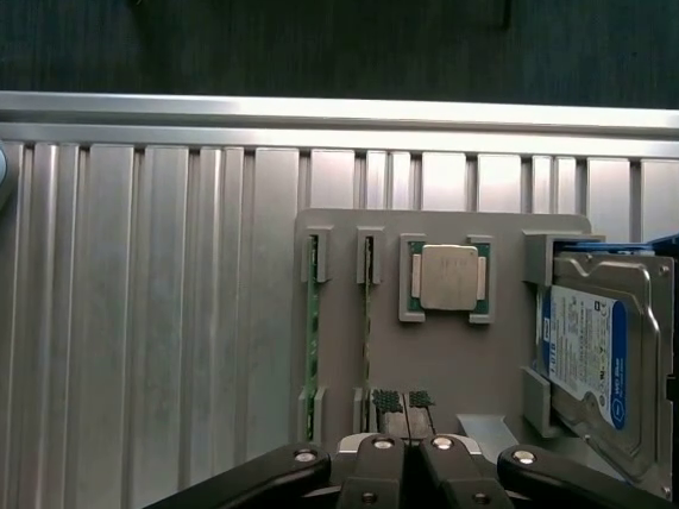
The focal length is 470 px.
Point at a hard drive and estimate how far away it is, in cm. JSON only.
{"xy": [607, 309], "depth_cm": 22.5}
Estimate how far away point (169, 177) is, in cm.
33.4
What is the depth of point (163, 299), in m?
0.33
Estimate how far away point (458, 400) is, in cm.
32.3
